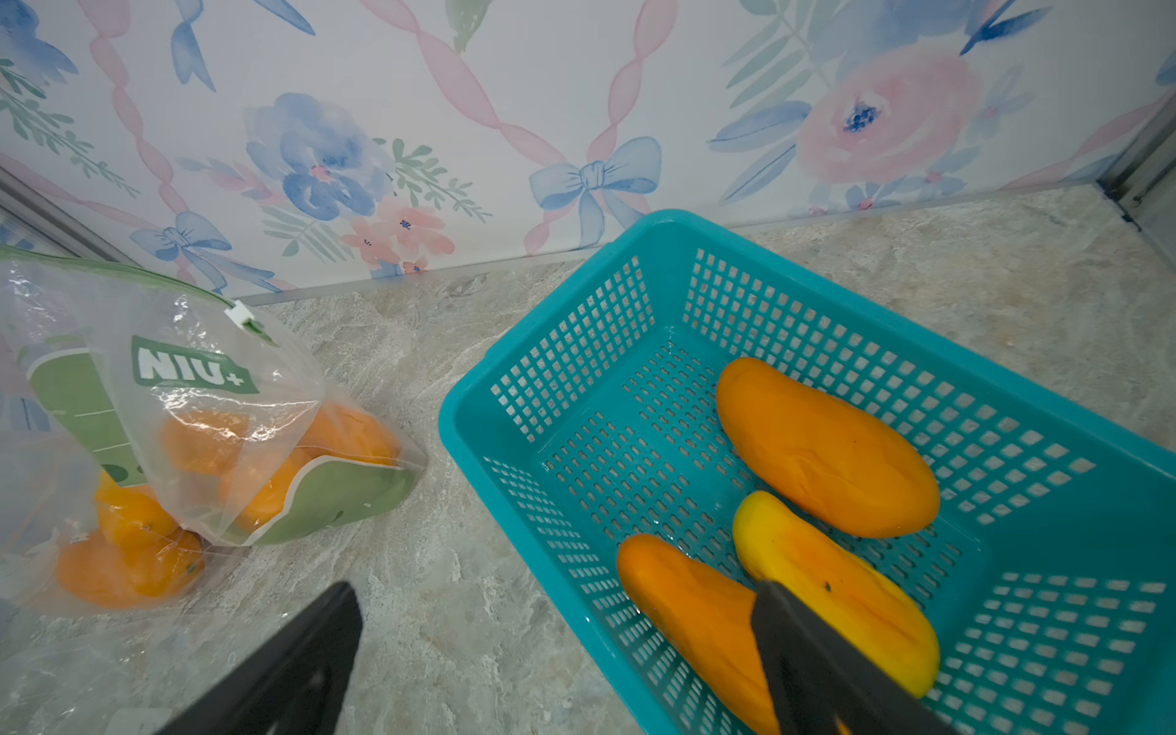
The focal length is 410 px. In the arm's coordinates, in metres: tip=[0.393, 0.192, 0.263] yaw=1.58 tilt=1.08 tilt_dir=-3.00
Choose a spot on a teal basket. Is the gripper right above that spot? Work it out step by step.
Teal basket: pixel (663, 222)
Where the gripper would land: (632, 641)
Error right in the image ≈ 0.053 m
Error up in the image ≈ 0.289 m
Image right, in the arm's axes = (cos(yaw), sin(yaw)) = (cos(1.58), sin(1.58)) = (-0.009, 1.000)
Image up, in the arm's axes = (-sin(yaw), cos(yaw)) = (-1.000, -0.009)
Move = error right × image right + error up × image up = 0.053 × (-0.009, 1.000) + 0.289 × (-1.000, -0.009) = (-0.289, 0.050) m
Goal = tip + move = (0.393, 0.192) + (-0.289, 0.050) = (0.104, 0.242) m
Length of the move = √((-0.289)² + 0.050²) = 0.293 m
Lined up (within 0.02 m)? 0.293 ≥ 0.02, so no
